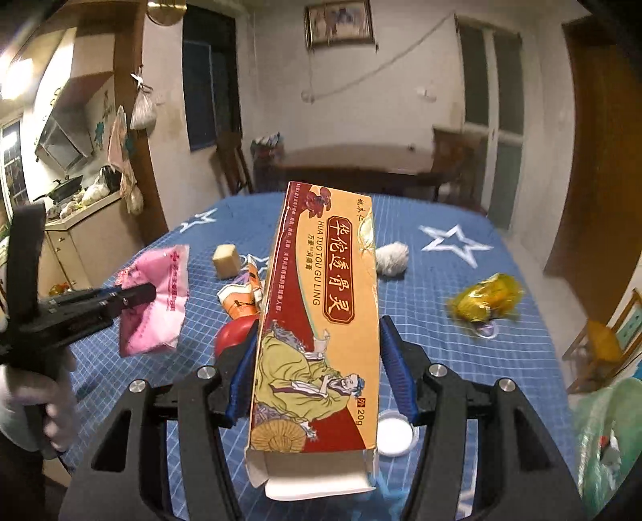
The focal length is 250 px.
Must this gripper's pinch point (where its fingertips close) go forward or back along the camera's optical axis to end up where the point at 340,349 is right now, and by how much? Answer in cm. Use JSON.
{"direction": "back", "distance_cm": 3.3}

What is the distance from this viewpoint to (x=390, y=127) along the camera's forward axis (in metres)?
1.830

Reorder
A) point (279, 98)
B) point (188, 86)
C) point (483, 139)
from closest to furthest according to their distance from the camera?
point (188, 86) < point (483, 139) < point (279, 98)

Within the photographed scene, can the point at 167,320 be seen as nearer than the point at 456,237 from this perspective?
Yes

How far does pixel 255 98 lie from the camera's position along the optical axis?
1.991 m

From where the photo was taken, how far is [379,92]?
168.7cm

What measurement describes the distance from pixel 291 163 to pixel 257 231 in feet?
2.700

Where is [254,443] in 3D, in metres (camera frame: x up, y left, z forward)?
(-0.063, 0.025, 0.068)

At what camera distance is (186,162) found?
142.3cm

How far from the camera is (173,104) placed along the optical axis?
1.147 metres

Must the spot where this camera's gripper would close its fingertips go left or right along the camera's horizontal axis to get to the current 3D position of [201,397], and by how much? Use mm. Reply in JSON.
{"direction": "left", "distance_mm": 40}

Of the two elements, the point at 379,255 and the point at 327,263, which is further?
the point at 379,255

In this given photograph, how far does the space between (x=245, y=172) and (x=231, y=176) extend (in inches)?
8.12

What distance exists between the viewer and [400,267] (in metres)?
0.347

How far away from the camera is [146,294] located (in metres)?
0.184

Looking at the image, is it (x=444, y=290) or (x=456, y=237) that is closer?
(x=444, y=290)

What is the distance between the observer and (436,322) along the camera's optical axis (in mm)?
267

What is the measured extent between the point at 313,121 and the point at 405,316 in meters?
2.232

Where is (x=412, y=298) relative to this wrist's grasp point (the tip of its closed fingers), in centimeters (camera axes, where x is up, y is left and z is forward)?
(-0.6, -11.4, 17.8)

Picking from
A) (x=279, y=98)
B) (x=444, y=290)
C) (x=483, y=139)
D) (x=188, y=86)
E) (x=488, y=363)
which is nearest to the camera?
(x=488, y=363)

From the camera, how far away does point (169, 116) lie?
1150 mm

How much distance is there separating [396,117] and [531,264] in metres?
1.715

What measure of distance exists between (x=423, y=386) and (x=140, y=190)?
1.703 m

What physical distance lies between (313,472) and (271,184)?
2.315m

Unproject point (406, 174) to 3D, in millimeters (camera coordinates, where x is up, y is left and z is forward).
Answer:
(381, -346, 945)

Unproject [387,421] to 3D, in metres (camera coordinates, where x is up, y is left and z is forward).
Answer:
(-0.131, -0.054, 0.174)

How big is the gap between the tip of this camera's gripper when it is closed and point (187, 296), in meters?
0.155
